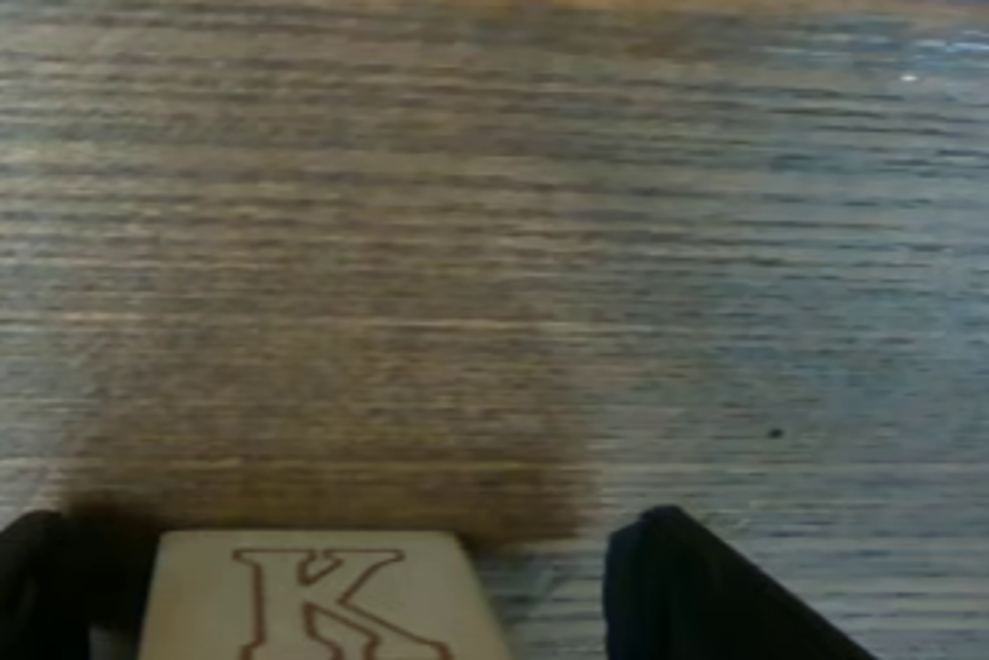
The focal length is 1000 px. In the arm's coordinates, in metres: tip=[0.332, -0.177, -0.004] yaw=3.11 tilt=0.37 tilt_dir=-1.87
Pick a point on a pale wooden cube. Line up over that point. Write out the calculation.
Pale wooden cube: at (327, 658)
Spot straight below the gripper: (348, 566)
Gap right in the image ≈ -0.003 m
Gap up in the image ≈ 0.001 m
Image right, in the arm's axes = (cos(yaw), sin(yaw)) = (cos(3.11), sin(3.11)) = (-1.000, 0.032)
Image up, in the arm's axes = (-sin(yaw), cos(yaw)) = (-0.032, -1.000)
Move = gap right * image right + gap up * image up = -0.003 * (-1.000, 0.032) + 0.001 * (-0.032, -1.000) = (0.003, -0.001) m
New position = tip + move = (0.332, -0.177) + (0.003, -0.001) = (0.335, -0.178) m
Length of the move = sqrt(0.003^2 + (-0.001)^2) = 0.003 m
Lined up before moving (within 0.02 m)? 0.003 < 0.02, so yes
